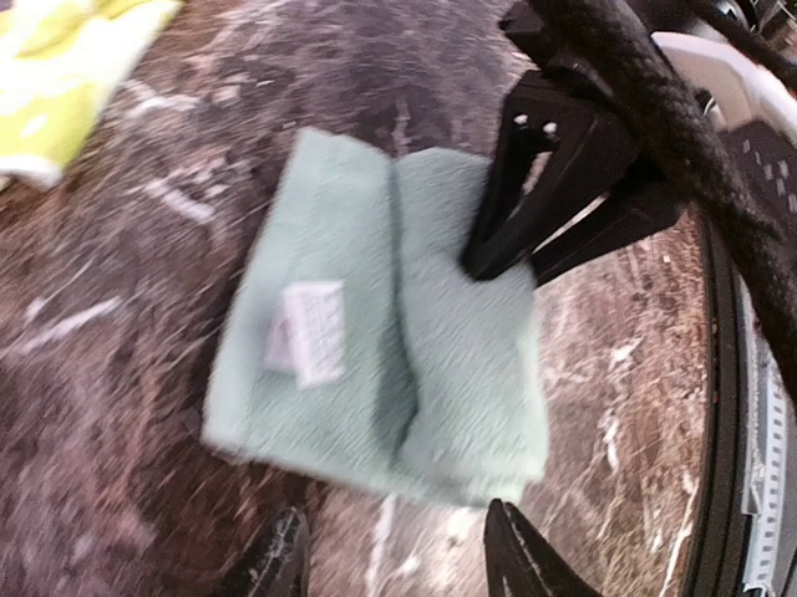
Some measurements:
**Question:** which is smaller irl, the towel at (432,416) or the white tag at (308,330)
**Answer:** white tag

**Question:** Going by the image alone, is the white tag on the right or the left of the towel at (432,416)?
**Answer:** left

